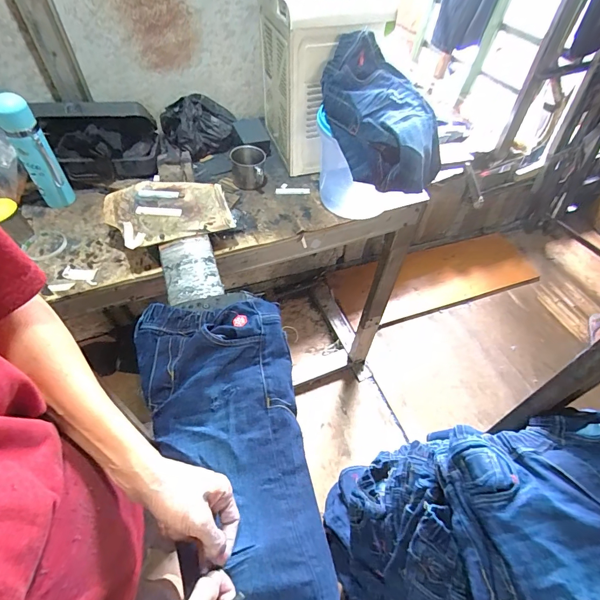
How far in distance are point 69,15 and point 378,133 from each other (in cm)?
78.2

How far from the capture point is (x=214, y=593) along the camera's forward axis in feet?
1.120

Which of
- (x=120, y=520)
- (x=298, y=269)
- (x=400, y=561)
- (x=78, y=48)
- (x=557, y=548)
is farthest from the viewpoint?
(x=298, y=269)

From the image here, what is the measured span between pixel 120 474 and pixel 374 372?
127.0cm

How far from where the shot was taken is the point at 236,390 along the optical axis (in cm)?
51.6

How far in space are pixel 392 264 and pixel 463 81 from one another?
4.660ft

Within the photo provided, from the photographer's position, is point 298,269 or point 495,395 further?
point 298,269

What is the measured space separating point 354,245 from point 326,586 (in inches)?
55.04

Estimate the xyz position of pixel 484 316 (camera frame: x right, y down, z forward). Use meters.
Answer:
(0.880, 0.080, 1.773)

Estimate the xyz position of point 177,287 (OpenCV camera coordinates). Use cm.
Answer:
(-21.6, -2.3, 64.6)

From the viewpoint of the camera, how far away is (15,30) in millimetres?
830

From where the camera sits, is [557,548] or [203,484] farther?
[557,548]

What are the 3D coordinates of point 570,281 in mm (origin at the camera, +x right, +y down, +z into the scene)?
(1436, -100, 1971)

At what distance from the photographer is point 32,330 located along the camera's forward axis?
0.339 m

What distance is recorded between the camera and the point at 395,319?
5.502 feet

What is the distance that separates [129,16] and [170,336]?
32.31 inches

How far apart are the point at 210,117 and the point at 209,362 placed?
0.692 metres

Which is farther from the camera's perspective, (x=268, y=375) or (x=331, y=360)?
(x=331, y=360)

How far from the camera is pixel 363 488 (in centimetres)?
82.9

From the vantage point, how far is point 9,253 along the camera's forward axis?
30.7 cm

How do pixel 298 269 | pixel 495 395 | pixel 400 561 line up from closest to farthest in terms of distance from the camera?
pixel 400 561, pixel 495 395, pixel 298 269

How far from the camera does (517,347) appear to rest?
1.636 metres

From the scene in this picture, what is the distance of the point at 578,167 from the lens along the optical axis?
6.459 feet
